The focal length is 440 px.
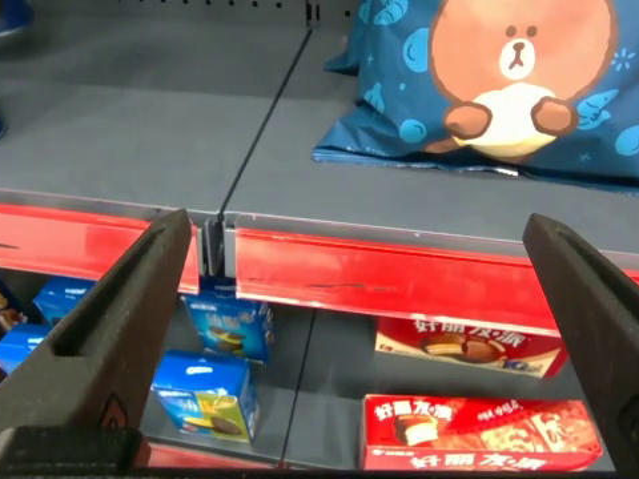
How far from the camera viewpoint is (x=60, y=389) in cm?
6.7

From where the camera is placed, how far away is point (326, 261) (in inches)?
9.44

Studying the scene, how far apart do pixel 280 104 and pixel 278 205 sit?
0.391 feet

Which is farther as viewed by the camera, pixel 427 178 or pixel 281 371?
pixel 281 371

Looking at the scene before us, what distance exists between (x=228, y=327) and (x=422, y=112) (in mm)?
433

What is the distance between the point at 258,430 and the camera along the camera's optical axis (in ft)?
1.863

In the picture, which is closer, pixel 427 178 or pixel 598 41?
pixel 598 41

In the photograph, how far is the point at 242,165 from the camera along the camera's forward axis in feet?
0.907

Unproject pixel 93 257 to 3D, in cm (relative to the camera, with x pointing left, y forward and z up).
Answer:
(13.7, 26.6, -1.1)

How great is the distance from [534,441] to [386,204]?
0.362 metres

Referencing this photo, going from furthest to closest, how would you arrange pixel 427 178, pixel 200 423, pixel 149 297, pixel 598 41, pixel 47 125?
pixel 200 423
pixel 47 125
pixel 427 178
pixel 598 41
pixel 149 297

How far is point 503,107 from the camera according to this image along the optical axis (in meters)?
0.222

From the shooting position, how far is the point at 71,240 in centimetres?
26.3

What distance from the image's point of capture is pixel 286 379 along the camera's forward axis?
0.612 m

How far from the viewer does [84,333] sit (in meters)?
0.079

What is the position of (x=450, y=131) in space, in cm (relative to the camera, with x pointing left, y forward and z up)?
(-7.1, 23.3, 5.9)

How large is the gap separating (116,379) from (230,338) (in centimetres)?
53.7

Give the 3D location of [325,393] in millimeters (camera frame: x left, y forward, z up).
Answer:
(-8, 600, -212)

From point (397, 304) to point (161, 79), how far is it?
0.916ft

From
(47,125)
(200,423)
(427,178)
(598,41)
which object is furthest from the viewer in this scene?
(200,423)

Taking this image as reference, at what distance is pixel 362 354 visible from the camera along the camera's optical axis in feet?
2.077

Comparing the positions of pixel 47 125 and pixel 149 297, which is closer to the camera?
pixel 149 297

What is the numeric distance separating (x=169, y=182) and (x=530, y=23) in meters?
0.214
